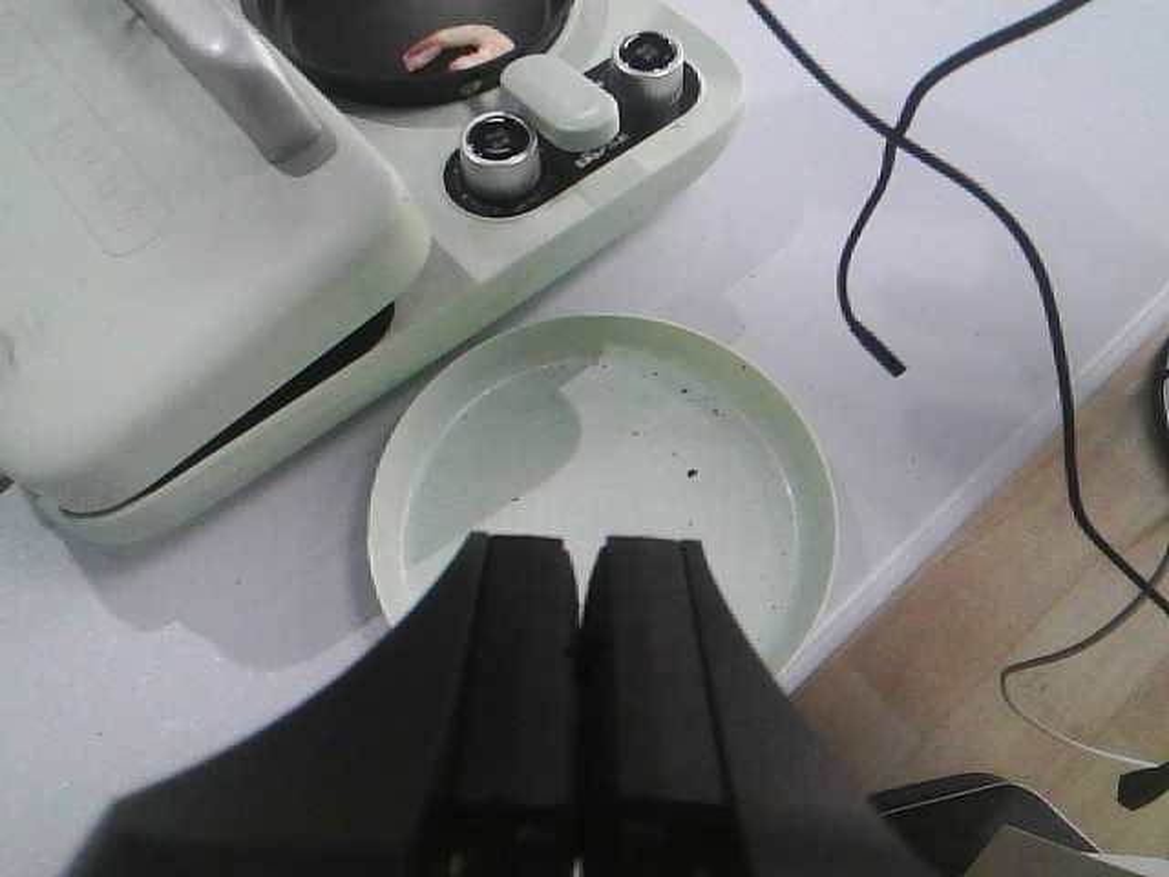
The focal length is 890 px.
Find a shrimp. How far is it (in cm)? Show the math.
Position in the image: (481, 37)
Opposite edges: (402, 59), (508, 38)
Size in the image = √((508 − 402)² + (59 − 38)²) = 108 px
True size ≈ 5.1 cm
Distance = focal length × true size / size in the image = 890 × 5.1 / 108 = 42.0 cm
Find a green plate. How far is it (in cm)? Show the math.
Position in the image: (581, 430)
Opposite edges: (384, 453), (833, 510)
Size in the image = √((833 − 384)² + (510 − 453)²) = 453 px
True size ≈ 18.5 cm
Distance = focal length × true size / size in the image = 890 × 18.5 / 453 = 36.3 cm
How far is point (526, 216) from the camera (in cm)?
38.1
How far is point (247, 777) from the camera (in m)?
0.069
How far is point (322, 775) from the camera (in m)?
0.069
